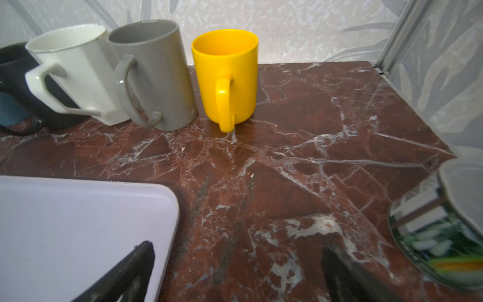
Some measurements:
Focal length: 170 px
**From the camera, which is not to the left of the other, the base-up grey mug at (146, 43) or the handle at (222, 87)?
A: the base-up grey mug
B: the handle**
B

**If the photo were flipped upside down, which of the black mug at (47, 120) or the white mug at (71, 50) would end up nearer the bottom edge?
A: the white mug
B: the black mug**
A

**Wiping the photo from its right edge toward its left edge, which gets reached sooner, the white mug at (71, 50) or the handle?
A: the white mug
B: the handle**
B

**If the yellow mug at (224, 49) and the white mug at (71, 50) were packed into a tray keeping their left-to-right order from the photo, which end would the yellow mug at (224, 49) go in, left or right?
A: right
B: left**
A

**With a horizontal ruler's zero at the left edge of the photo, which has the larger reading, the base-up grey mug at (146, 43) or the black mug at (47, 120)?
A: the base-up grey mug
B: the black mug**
A

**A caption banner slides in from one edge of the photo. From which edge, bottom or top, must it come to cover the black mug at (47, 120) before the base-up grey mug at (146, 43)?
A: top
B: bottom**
B

